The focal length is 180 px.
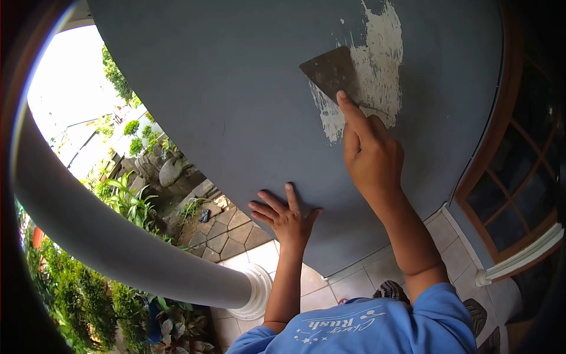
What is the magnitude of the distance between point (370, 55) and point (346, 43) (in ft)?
0.154

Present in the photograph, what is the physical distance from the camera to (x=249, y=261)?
4.936 feet

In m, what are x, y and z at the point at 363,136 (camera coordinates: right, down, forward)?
(0.083, -0.051, 0.193)

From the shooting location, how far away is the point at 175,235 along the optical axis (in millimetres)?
1852

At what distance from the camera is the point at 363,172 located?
8.19 inches

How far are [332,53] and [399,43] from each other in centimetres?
13.3

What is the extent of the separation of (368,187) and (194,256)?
1.048 meters

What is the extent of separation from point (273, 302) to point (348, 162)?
348mm

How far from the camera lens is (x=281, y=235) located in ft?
1.255

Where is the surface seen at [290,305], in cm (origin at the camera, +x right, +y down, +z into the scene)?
(-0.3, 28.7, 34.7)

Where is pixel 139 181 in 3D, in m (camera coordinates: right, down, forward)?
(-2.741, -0.001, 2.416)

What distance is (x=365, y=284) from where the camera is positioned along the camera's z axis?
1143mm

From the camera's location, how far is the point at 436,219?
46.40 inches

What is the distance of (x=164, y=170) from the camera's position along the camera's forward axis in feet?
8.749

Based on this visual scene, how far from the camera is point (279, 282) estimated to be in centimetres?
36.4

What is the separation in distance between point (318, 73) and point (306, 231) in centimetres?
31.5

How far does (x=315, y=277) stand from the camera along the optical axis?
50.27 inches
